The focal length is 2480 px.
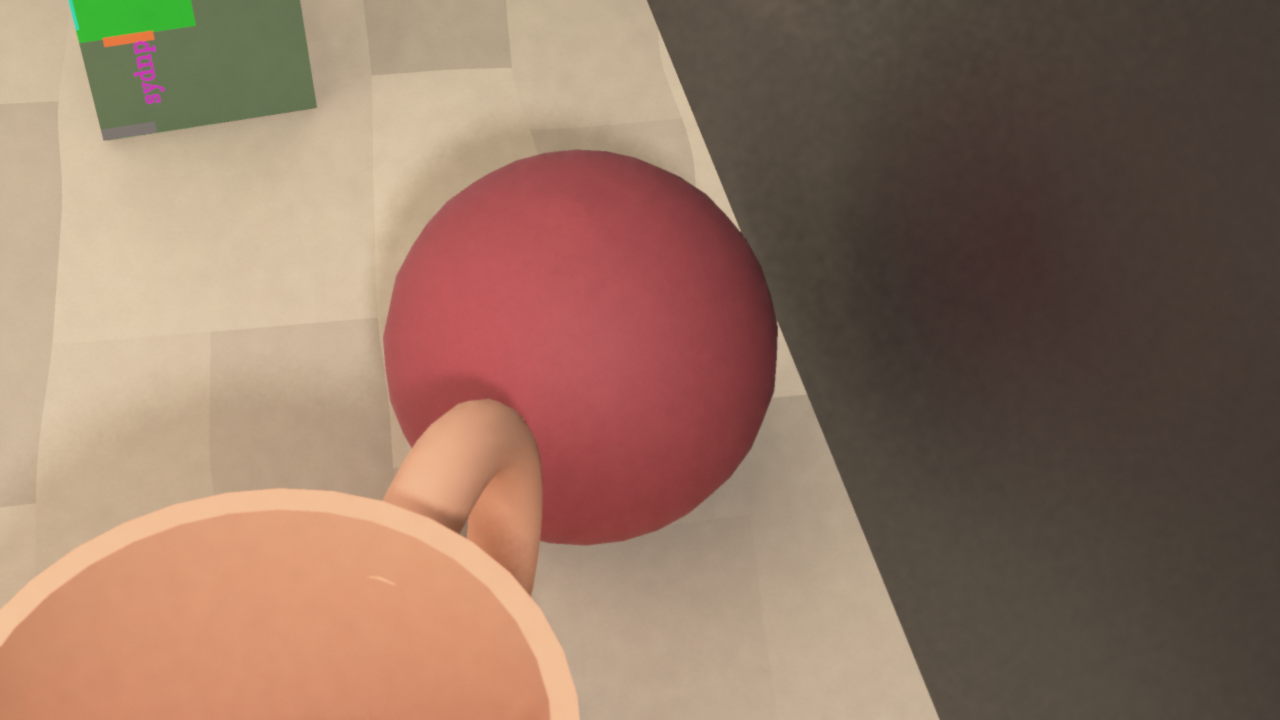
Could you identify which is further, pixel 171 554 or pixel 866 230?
pixel 866 230

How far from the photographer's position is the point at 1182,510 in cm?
23.9

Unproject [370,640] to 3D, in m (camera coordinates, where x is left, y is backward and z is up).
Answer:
(0.032, -0.296, -0.033)

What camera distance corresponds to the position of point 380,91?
43.6cm

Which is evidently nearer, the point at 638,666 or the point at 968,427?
the point at 968,427

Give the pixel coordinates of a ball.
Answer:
[591, 334]

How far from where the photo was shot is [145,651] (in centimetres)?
29.0

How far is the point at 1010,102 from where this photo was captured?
0.264 metres

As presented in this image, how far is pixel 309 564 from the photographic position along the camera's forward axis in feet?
0.938

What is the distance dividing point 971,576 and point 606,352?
2.22 inches

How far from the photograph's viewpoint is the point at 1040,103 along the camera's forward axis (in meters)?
0.254

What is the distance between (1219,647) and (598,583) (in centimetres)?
14.3

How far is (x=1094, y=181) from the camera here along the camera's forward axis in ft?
0.800

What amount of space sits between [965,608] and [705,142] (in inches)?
5.01

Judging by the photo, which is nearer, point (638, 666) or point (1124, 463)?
point (1124, 463)

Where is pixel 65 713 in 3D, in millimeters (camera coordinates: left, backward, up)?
(66, -285, -41)

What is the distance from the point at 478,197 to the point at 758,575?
7.1cm

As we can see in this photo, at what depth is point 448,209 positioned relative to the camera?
34.8cm
